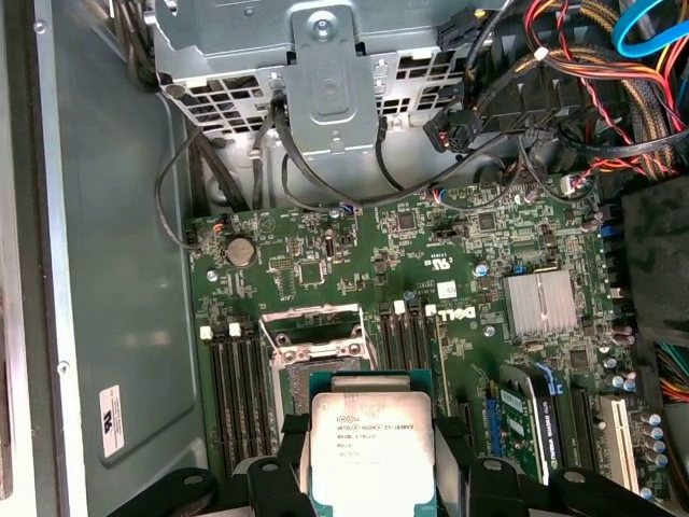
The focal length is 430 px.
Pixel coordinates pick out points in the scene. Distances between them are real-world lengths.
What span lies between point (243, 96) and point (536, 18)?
0.18 m

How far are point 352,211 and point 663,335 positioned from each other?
0.21 metres

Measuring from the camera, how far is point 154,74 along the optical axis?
0.27 metres

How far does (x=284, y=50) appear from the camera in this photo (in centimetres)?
23.9

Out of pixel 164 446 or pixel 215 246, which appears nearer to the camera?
pixel 164 446

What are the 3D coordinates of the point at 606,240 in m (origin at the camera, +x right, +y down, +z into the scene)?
(0.190, -0.017, 0.305)

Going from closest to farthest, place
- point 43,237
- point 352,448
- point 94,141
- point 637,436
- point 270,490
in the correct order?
point 270,490
point 352,448
point 43,237
point 94,141
point 637,436

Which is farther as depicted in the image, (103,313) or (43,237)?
(103,313)

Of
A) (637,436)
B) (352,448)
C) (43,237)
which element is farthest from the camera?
(637,436)

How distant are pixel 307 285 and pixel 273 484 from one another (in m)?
0.22

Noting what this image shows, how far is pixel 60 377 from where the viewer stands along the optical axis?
0.16 metres

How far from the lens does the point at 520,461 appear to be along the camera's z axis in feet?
0.85

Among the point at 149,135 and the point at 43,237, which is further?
the point at 149,135

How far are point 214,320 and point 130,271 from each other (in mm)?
88

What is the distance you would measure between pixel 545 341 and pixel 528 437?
0.284 feet

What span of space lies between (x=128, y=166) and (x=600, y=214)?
31.1 cm

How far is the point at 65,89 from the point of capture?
0.611 feet

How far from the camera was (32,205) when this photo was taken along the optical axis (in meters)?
0.17

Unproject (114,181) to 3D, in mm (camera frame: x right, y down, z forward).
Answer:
(-123, -44, 227)

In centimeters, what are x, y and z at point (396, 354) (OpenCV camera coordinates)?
(3.7, 6.5, 30.3)

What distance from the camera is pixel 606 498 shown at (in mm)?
90

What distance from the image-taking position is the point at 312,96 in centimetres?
23.6

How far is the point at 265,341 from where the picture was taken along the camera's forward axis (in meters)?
0.31
